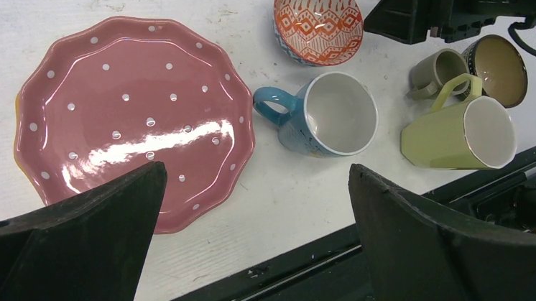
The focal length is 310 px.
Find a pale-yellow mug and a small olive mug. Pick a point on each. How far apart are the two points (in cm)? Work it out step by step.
Pale-yellow mug: at (460, 133), depth ≈ 33.9 cm
Small olive mug: at (434, 72), depth ≈ 41.6 cm
Offset across the image ≈ 8.3 cm
Depth offset = 41.6 - 33.9 = 7.7 cm
Distance = sqrt(offset across the image^2 + depth offset^2) = sqrt(8.3^2 + 7.7^2) = 11.3 cm
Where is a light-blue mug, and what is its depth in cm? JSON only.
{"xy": [331, 115], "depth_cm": 35.7}
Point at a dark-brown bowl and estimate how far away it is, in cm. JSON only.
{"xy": [499, 68], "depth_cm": 48.3}
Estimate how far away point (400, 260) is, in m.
0.090
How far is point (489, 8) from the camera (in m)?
0.235
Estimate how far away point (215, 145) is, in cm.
29.7
